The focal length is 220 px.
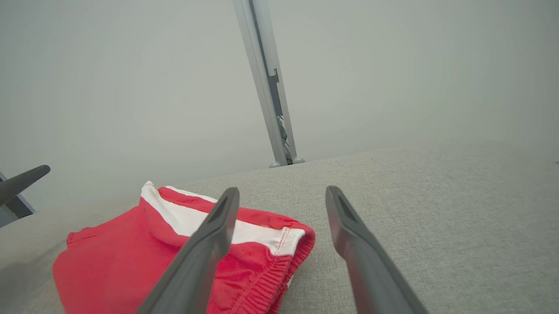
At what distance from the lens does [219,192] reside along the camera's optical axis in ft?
1.071

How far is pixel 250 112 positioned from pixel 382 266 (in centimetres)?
57.3

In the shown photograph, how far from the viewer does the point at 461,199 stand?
8.26 inches

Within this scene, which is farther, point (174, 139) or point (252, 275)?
point (174, 139)

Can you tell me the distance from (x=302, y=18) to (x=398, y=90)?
303 millimetres

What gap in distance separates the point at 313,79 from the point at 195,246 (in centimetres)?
55.4

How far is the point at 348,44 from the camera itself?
20.40 inches

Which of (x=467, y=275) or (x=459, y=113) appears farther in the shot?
(x=459, y=113)

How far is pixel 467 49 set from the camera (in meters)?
0.500

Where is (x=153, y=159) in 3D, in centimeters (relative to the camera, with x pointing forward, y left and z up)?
(67.4, 38.9, -1.1)

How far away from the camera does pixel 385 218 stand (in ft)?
0.680

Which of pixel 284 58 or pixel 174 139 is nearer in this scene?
pixel 284 58

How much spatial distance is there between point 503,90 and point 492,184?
51.5 cm

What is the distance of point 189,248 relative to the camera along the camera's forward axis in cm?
7.1

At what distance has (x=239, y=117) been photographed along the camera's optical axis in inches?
24.15

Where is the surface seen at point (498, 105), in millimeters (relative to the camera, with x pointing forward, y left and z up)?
(552, -590, 136)

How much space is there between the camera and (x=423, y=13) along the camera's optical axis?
475mm

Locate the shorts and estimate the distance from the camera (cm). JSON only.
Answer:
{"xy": [122, 257], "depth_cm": 20.1}
